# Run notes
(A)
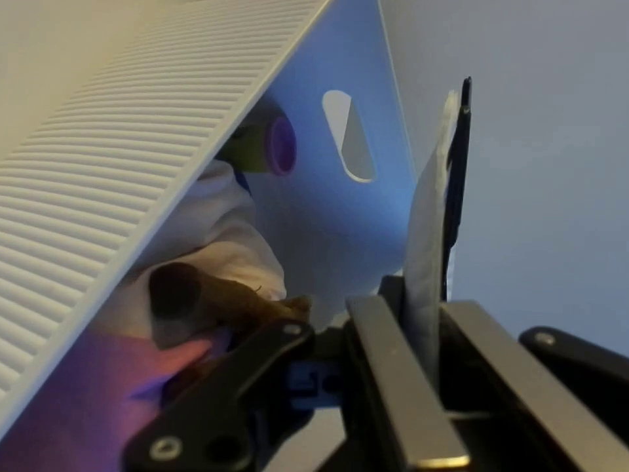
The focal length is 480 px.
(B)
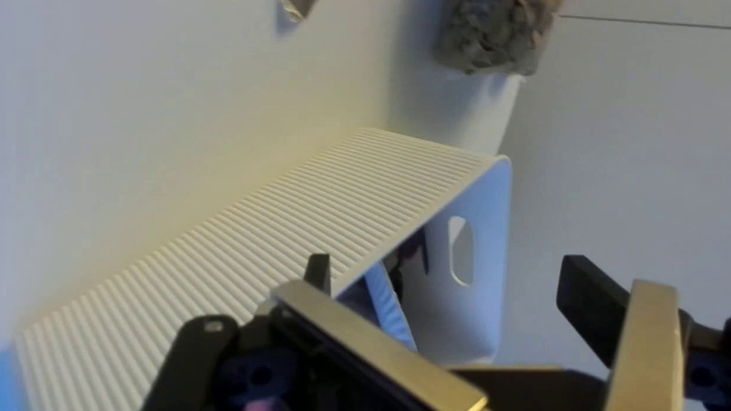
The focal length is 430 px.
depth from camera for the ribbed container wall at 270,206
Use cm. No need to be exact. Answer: roughly 36 cm
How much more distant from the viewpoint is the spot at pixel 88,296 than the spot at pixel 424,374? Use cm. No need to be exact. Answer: roughly 23 cm
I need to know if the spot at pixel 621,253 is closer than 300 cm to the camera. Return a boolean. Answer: true
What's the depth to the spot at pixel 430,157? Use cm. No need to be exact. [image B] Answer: roughly 39 cm
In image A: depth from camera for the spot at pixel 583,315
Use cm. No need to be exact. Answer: roughly 68 cm
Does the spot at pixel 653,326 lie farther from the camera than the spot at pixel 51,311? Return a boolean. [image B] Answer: false
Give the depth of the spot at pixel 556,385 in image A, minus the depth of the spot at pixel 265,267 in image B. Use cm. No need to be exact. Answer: -20 cm
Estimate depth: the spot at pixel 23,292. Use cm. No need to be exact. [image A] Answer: roughly 19 cm
